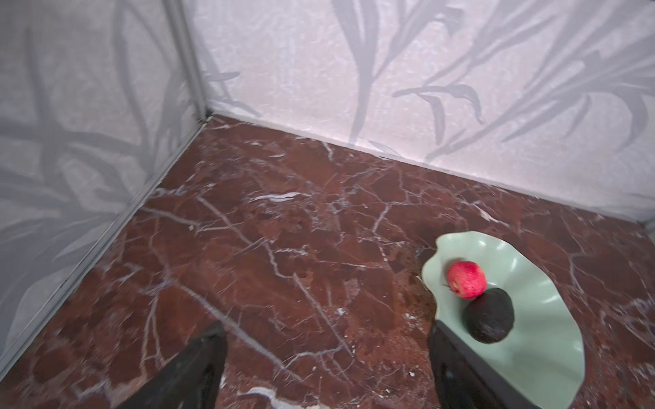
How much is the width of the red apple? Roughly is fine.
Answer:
2 in
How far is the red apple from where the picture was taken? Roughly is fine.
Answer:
14 in
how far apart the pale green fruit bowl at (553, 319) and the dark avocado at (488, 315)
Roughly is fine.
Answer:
5 in
